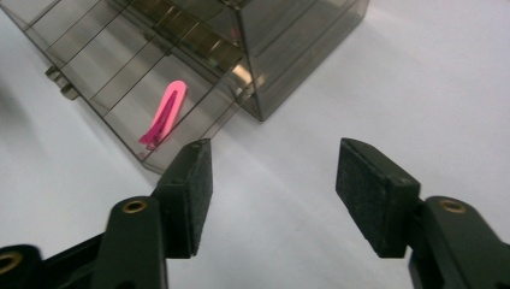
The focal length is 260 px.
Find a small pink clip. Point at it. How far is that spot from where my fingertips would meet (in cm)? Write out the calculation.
Where the fingertips would meet: pixel (275, 159), depth ≈ 11.2 cm
Small pink clip: pixel (172, 99), depth ≈ 17.4 cm
Forward = object depth - fingertip depth = 17.4 - 11.2 = 6.2 cm
Right of the fingertips ≈ -6.3 cm
Down from the fingertips ≈ -3.6 cm
Straight-line distance = √(forward² + right² + down²) = √(6.2² + (-6.3)² + (-3.6)²) = 9.5 cm
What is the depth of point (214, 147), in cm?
20.0
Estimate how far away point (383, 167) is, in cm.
7.5
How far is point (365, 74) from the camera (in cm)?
20.6
